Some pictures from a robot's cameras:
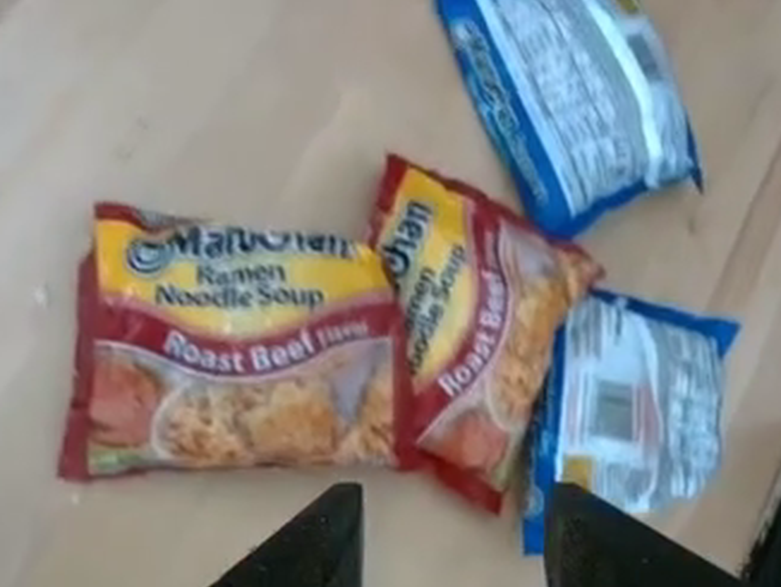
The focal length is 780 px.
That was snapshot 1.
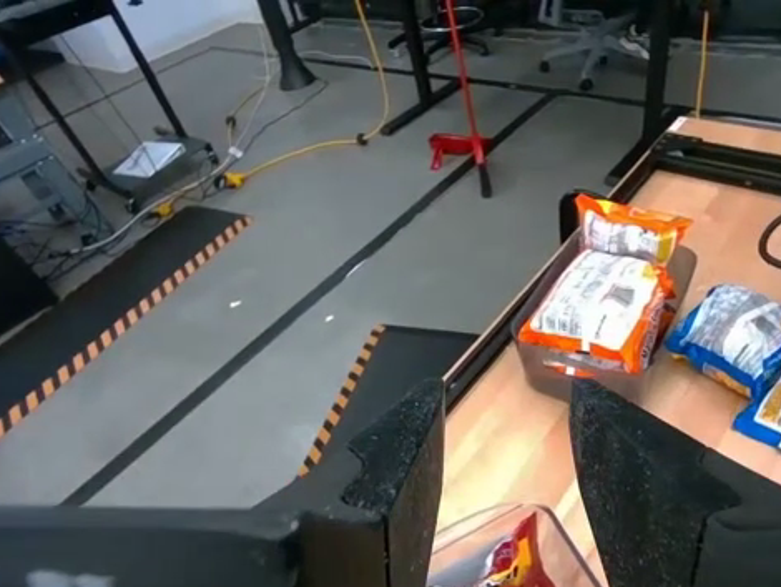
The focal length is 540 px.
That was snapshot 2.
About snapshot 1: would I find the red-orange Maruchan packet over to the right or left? Left
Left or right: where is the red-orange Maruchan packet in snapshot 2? Right
